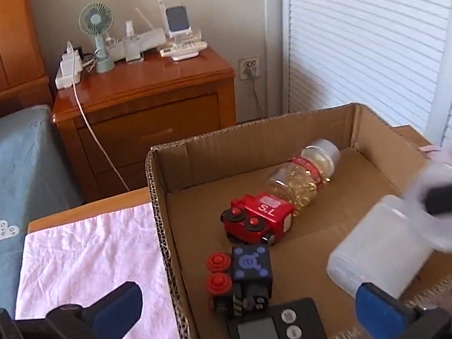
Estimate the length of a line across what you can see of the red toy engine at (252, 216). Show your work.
True size ≈ 5.5 cm
Edges: (230, 207), (287, 231)
Size in pixels = √((287 - 230)² + (231 - 207)²) = 62 px
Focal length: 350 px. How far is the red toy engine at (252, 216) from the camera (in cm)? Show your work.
Distance from the camera = focal length × true size / size in pixels = 350 × 5.5 / 62 = 31.0 cm
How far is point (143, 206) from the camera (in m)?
0.377
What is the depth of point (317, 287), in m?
0.276
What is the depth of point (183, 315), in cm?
19.4
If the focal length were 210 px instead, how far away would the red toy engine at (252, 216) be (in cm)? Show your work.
Distance from the camera = focal length × true size / size in pixels = 210 × 5.5 / 62 = 18.6 cm
